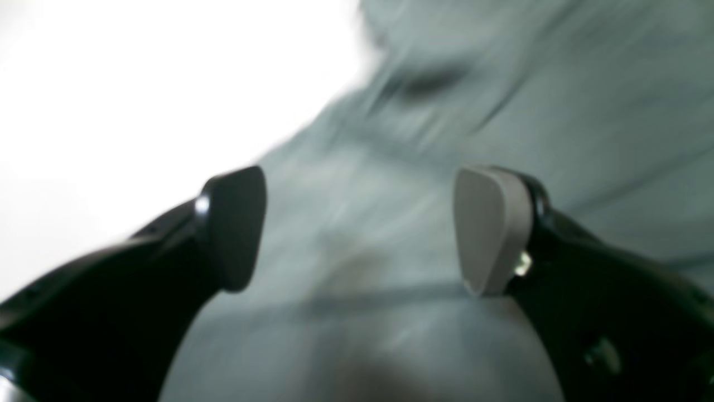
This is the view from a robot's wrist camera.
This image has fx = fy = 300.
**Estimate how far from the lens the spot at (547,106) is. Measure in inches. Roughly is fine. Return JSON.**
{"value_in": 8}

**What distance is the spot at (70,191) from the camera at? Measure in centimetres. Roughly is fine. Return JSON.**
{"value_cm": 24}

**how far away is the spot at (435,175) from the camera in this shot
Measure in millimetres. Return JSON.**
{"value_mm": 195}

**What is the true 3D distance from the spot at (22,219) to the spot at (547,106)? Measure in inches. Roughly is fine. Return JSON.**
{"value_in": 16}

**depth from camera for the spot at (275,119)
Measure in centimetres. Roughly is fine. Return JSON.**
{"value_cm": 22}

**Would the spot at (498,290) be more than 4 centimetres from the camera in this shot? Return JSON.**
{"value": true}

